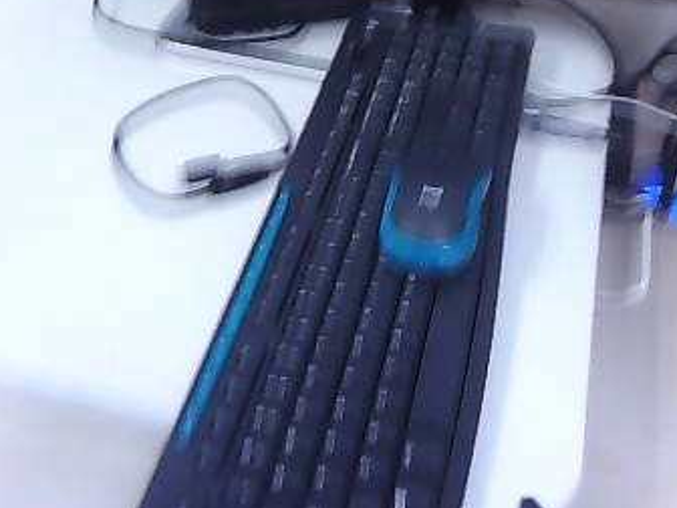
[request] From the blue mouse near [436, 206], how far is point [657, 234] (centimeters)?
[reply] Close to 23.4cm.
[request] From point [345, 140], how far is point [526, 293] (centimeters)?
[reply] Close to 15.7cm.
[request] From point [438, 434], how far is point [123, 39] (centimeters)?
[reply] Close to 44.7cm.
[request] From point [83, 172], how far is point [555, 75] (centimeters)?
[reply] Close to 35.8cm.
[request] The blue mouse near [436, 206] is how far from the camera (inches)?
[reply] The camera is 20.2in from the blue mouse near [436, 206].
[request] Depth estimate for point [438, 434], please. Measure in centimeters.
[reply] It's roughly 45.9cm from the lens.
